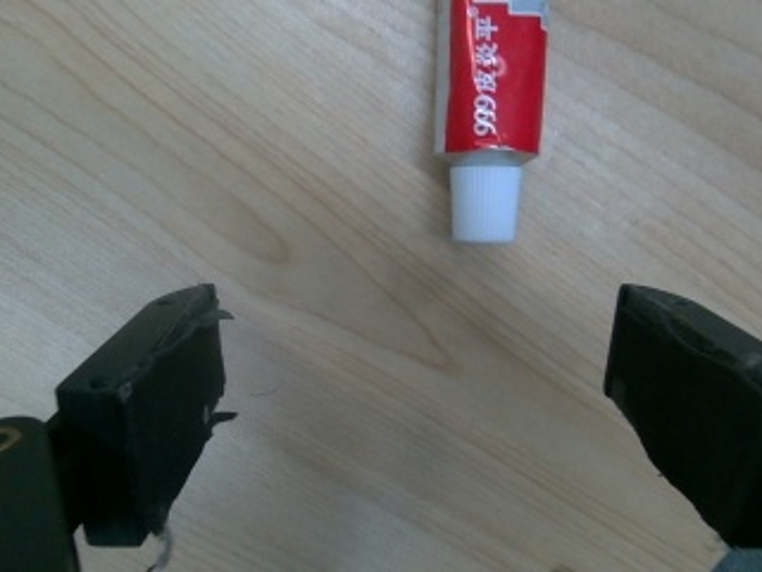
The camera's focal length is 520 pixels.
Q1. If you read the image row by row starting at the top edge, which of the white cap at (486,206) or the tube comes up first?
A1. The tube

Q2. Reading the picture downward from its upper edge, which comes last, the white cap at (486,206) or the tube?
A2. The white cap

